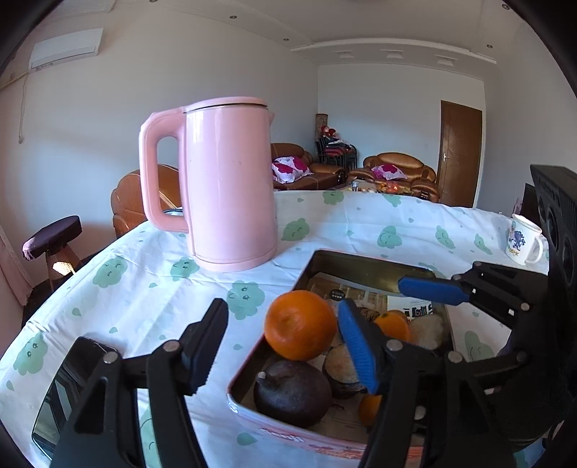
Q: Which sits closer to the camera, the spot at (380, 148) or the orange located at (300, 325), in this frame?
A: In the comparison between the spot at (380, 148) and the orange located at (300, 325), the closer to the camera is the orange located at (300, 325).
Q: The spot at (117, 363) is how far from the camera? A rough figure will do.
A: The camera sees the spot at (117, 363) at a depth of 55 mm.
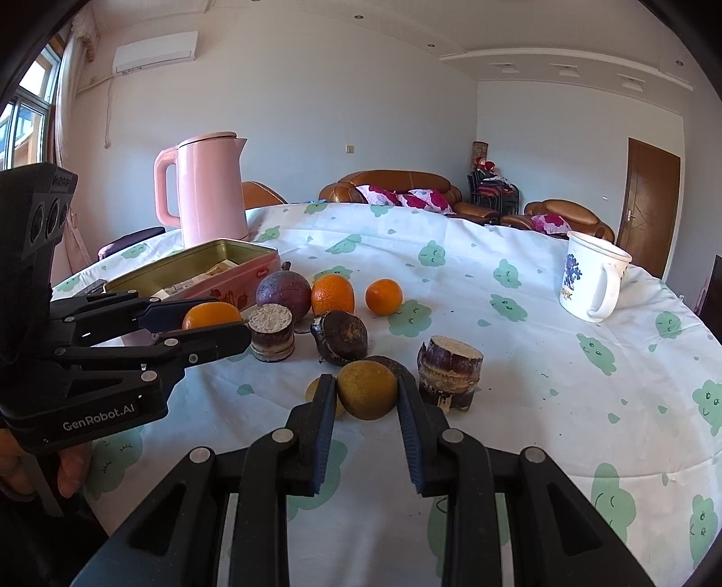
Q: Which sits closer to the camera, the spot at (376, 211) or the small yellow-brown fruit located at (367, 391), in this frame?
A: In the comparison between the spot at (376, 211) and the small yellow-brown fruit located at (367, 391), the closer to the camera is the small yellow-brown fruit located at (367, 391).
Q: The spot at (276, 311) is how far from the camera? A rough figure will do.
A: The camera sees the spot at (276, 311) at a depth of 207 mm.
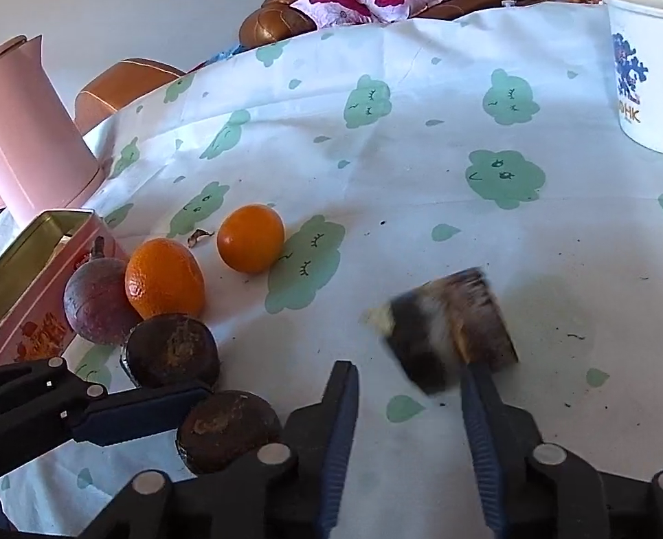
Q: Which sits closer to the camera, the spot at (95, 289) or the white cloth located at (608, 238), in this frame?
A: In the comparison between the spot at (95, 289) and the white cloth located at (608, 238), the closer to the camera is the white cloth located at (608, 238).
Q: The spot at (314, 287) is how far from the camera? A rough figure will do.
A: The camera sees the spot at (314, 287) at a depth of 203 mm.
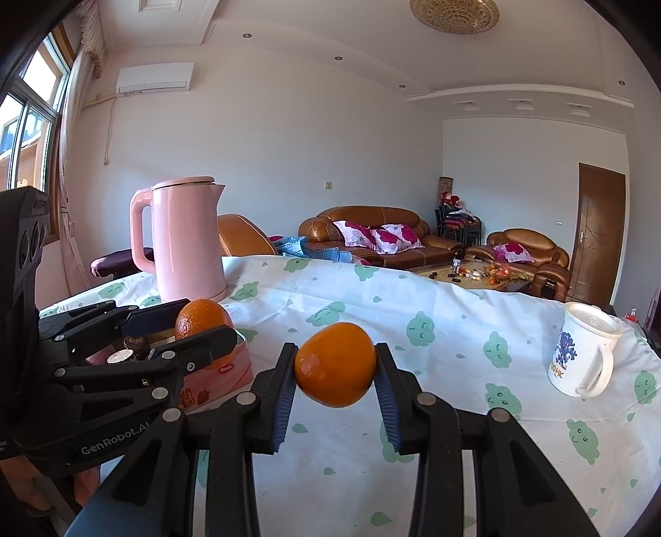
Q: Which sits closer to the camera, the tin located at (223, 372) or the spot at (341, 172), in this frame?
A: In the comparison between the tin located at (223, 372) and the spot at (341, 172), the closer to the camera is the tin located at (223, 372).
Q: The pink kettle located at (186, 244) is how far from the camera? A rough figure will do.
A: The camera sees the pink kettle located at (186, 244) at a depth of 369 mm.
